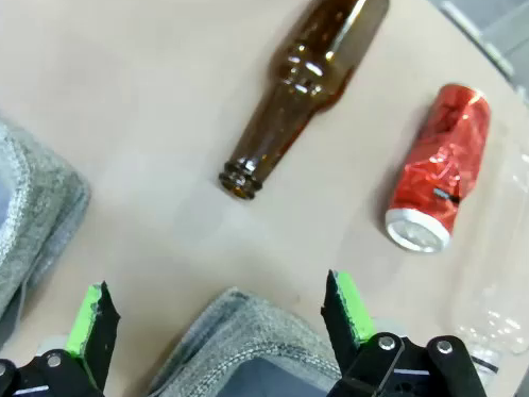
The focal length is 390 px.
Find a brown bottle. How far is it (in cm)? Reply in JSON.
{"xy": [308, 78], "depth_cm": 22.6}
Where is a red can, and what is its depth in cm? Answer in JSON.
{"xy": [437, 167], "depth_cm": 23.3}
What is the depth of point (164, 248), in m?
0.25
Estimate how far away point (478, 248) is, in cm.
28.3
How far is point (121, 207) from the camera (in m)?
0.25
